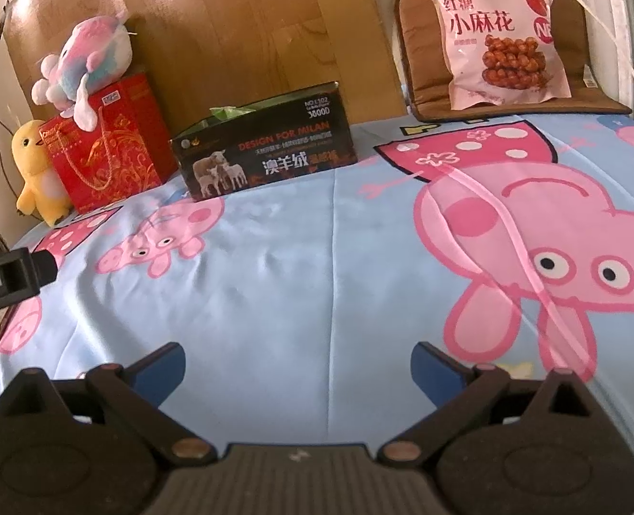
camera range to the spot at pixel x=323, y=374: 170 millimeters
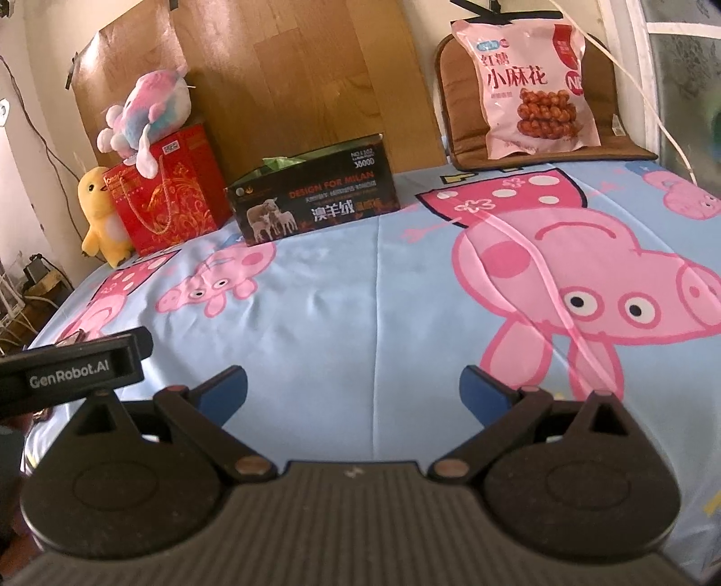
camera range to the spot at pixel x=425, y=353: 190 millimeters
